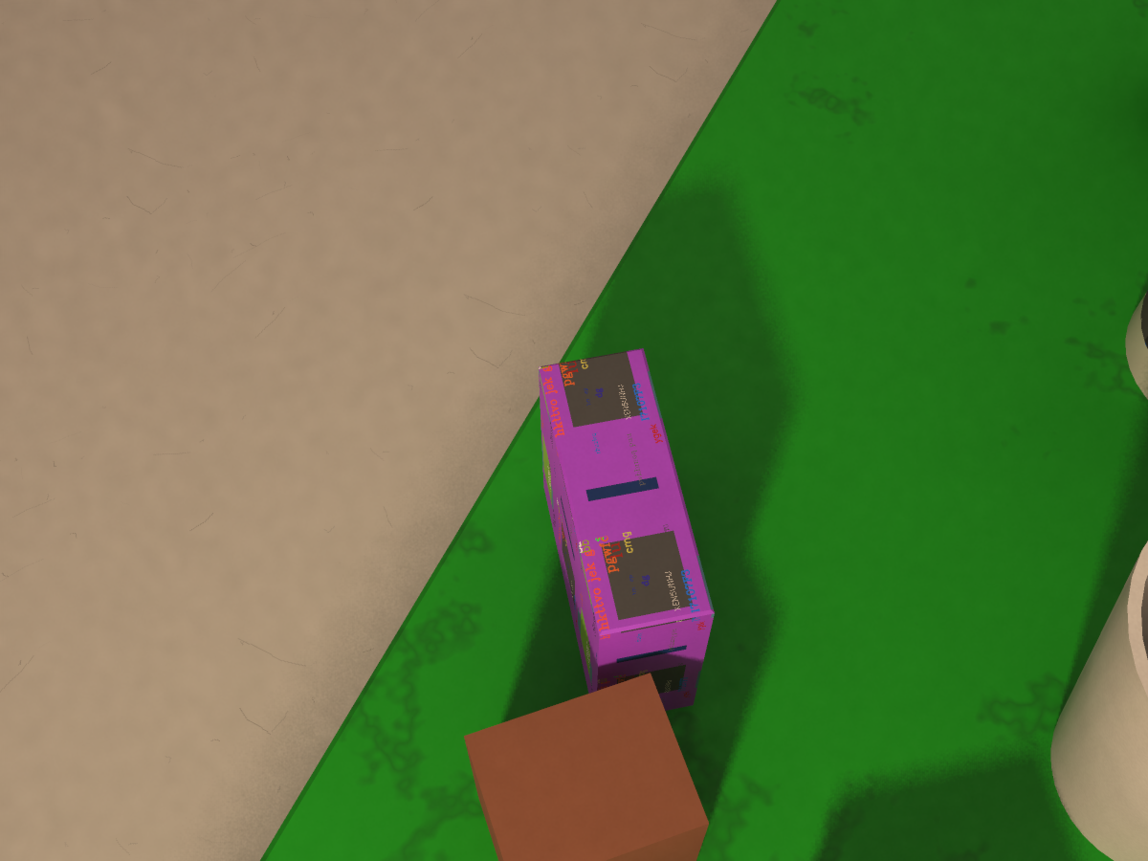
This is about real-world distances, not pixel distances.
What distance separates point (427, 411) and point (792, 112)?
0.81 m

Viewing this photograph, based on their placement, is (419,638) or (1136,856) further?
(419,638)

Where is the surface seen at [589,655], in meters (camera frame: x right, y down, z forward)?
(0.004, 0.061, 0.387)

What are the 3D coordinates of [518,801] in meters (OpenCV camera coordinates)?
(-0.013, 0.088, 0.343)

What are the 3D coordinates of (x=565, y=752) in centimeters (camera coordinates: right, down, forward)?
(-0.2, 7.8, 34.8)

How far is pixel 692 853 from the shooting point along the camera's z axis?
1.202 ft

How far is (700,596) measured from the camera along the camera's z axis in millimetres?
351

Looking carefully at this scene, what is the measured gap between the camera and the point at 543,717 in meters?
0.35

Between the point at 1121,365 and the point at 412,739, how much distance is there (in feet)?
0.84

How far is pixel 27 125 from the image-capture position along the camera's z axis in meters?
1.45

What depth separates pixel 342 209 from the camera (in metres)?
1.40

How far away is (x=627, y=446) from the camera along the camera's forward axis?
371 mm

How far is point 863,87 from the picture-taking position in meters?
0.53

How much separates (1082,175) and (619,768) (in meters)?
0.29

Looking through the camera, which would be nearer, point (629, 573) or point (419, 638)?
point (629, 573)

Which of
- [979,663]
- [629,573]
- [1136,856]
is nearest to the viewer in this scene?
[629,573]

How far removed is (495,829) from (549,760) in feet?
0.07

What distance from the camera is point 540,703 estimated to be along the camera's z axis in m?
0.41

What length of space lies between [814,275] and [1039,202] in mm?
86

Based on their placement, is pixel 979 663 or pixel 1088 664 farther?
pixel 979 663

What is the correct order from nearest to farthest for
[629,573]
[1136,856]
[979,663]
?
[629,573]
[1136,856]
[979,663]

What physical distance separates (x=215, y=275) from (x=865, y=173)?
966 millimetres

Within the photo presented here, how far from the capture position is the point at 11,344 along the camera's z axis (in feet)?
4.35
